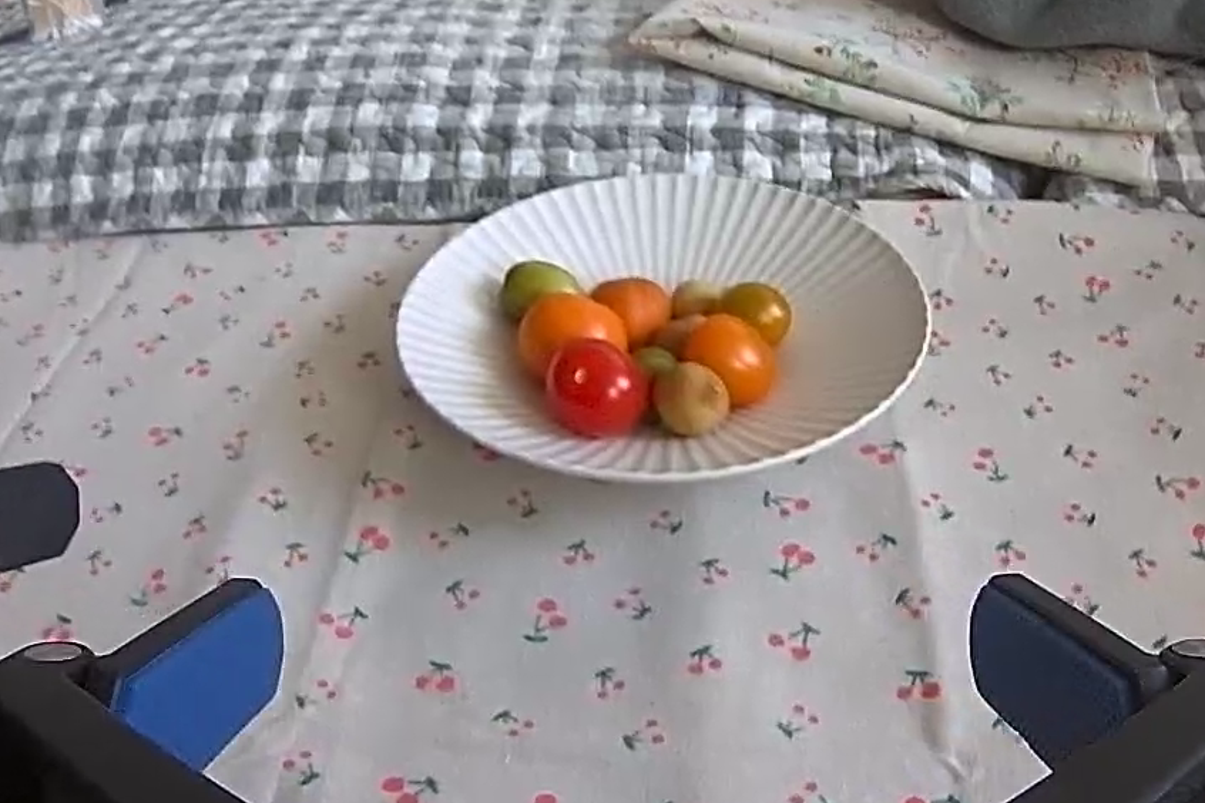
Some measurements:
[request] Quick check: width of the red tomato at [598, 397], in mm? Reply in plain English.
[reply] For the red tomato at [598, 397], the width is 38 millimeters.
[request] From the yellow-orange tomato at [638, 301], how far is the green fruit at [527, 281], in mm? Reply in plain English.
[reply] A straight line from the yellow-orange tomato at [638, 301] to the green fruit at [527, 281] would be 49 millimeters long.
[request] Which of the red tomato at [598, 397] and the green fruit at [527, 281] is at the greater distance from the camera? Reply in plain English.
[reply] From the camera's viewpoint, the farther of the red tomato at [598, 397] and the green fruit at [527, 281] is the green fruit.
